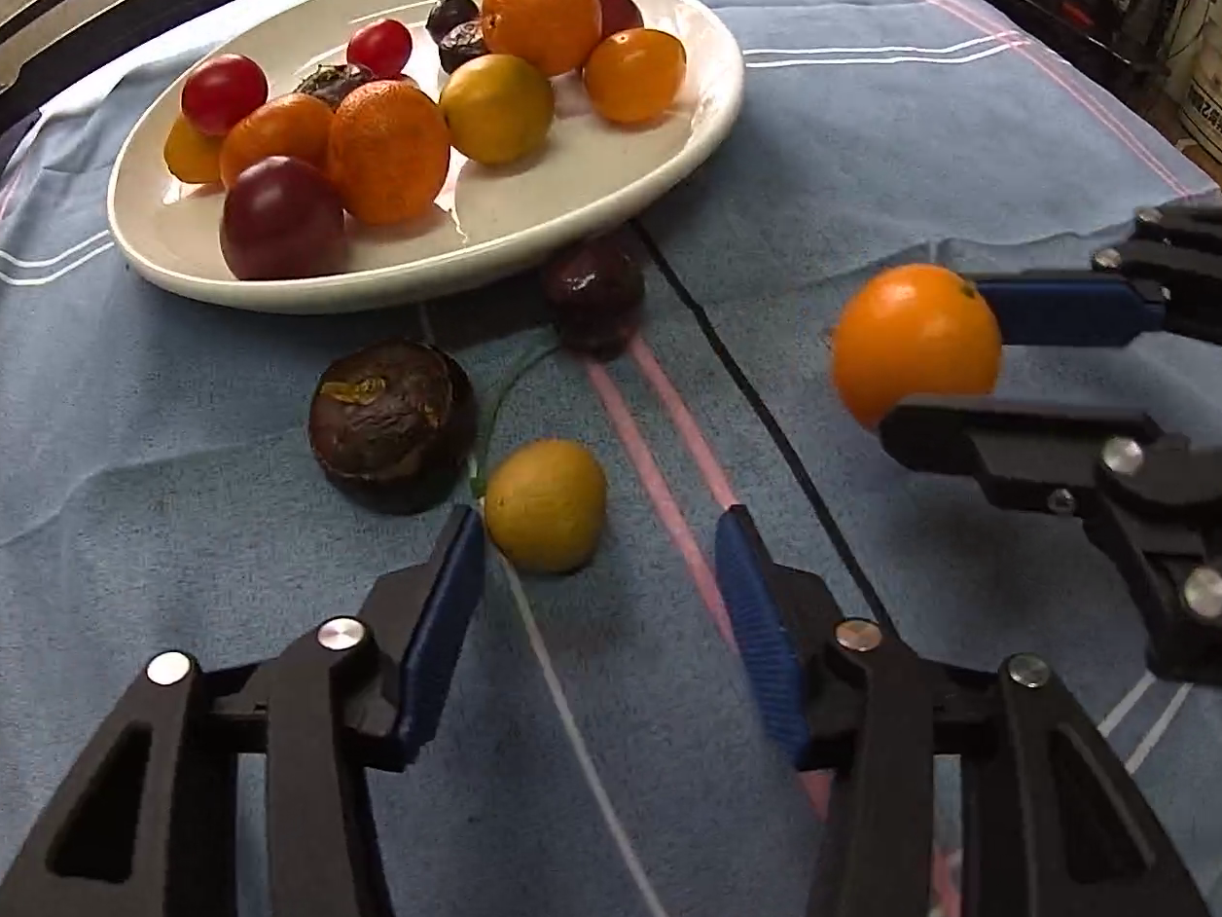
The dark purple fruit at pixel 594,294 remains still. In the picture, must the small yellow fruit at pixel 546,505 travel down or up to get to it?
=> up
From the camera's view, compared with the dark brown fruit at pixel 393,413, is the dark purple fruit at pixel 594,294 right or left?
=> right
If the fingers spread to 5.2 centimeters, is the small yellow fruit at pixel 546,505 too wide for them?
=> no
